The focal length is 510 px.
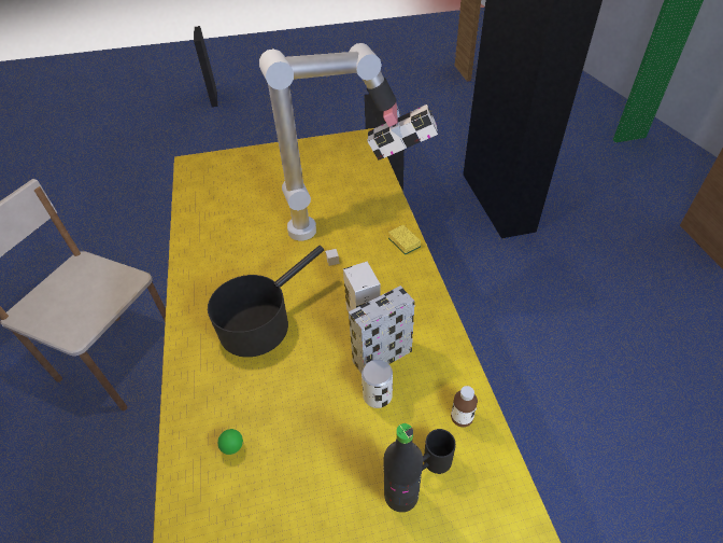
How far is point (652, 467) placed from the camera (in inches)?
78.17

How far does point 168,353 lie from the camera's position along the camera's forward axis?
4.593 feet

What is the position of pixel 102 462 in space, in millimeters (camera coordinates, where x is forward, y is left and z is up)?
(2098, 1049, -775)

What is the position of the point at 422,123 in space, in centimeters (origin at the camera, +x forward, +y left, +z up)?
(152.3, -18.3, 44.4)

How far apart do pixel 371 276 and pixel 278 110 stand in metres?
0.51

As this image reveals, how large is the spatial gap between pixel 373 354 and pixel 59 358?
189.7 cm

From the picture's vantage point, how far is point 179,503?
112.6 centimetres

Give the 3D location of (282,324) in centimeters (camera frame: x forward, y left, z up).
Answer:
(138.3, 21.3, -14.4)

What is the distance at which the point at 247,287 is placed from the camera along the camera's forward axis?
57.58 inches

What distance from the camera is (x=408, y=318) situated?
1.25 metres

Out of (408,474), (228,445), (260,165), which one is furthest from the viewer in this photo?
(260,165)

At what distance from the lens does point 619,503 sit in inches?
74.72

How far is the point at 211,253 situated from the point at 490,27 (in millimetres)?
1872

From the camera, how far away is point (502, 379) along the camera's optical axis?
2.28 metres

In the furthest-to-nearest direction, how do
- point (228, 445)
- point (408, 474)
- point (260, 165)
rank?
point (260, 165) > point (228, 445) > point (408, 474)

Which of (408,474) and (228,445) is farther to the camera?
(228,445)

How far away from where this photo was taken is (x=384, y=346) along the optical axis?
1275 mm

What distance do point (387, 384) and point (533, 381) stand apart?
130.8 centimetres

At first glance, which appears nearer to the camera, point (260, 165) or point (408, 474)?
point (408, 474)

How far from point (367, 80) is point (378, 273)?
1.847 feet

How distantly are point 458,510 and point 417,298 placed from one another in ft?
1.96

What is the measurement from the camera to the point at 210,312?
136.6cm
